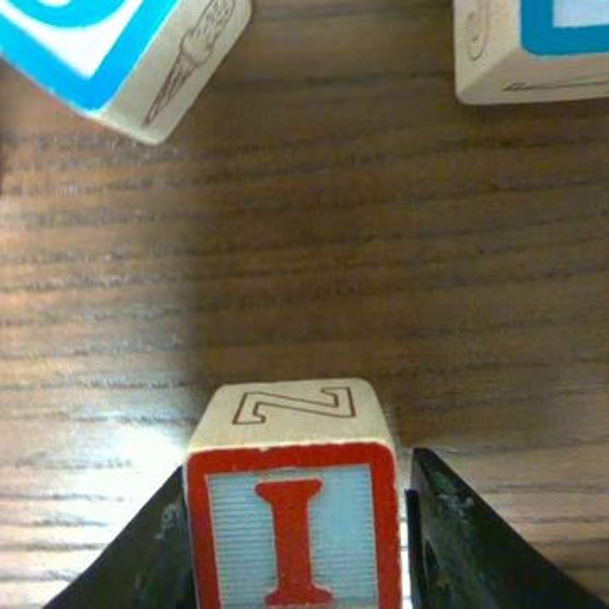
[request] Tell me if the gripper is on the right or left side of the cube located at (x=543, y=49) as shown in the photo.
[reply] left
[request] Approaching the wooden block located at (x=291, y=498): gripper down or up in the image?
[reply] up
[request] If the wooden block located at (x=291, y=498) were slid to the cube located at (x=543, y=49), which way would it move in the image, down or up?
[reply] up
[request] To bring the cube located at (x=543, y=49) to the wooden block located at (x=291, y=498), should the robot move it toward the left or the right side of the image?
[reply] left
